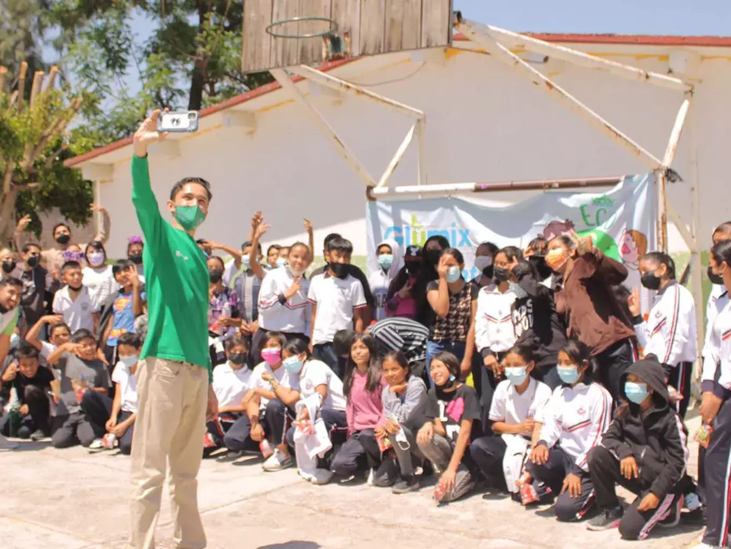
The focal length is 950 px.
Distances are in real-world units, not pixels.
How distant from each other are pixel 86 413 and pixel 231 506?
2.39 m

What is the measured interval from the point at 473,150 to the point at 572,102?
223 cm

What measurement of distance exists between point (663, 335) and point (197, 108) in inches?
645

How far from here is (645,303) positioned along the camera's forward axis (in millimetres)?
7543

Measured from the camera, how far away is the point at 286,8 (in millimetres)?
8197

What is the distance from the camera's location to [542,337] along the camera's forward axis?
20.9ft

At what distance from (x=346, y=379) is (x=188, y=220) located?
2419mm

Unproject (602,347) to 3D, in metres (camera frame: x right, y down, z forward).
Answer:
(1.49, 0.46, 5.99)

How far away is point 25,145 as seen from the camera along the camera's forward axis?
14133 mm

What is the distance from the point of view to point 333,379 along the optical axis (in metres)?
6.98

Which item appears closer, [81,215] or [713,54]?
[713,54]

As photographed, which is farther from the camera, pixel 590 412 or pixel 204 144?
pixel 204 144

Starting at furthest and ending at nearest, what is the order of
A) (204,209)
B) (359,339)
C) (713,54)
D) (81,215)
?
(81,215), (713,54), (359,339), (204,209)

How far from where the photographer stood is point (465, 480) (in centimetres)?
597

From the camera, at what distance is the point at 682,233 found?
26.2 ft

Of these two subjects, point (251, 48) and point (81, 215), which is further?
point (81, 215)

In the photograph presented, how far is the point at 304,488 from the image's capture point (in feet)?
21.0

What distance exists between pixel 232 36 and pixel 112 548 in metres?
16.6

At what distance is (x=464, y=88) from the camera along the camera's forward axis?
973 cm

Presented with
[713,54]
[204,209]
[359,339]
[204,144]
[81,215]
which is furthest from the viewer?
[81,215]

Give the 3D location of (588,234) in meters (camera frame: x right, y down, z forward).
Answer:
(1.76, -0.31, 7.50)

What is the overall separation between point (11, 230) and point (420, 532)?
11.8 m

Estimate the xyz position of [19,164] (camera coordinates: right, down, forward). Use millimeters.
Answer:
(-5323, -1693, 14425)
